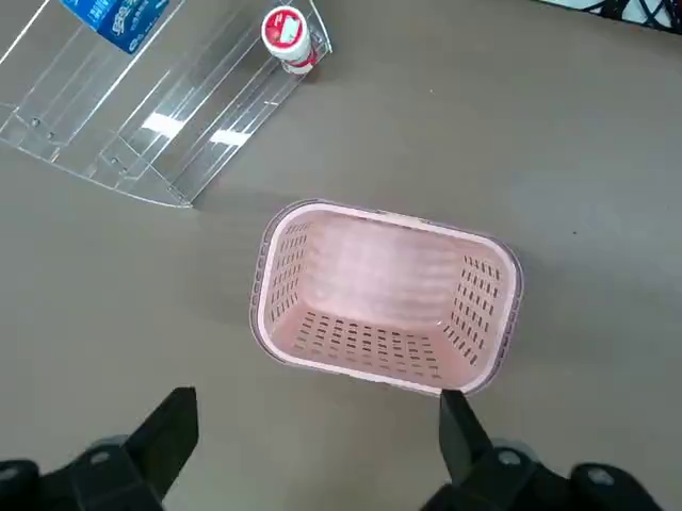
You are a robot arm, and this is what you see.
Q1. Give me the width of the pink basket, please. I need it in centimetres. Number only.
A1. 20.0

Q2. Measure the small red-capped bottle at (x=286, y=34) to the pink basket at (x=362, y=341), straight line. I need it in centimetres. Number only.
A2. 40.5

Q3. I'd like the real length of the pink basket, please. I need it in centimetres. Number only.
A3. 30.2

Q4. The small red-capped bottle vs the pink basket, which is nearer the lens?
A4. small red-capped bottle

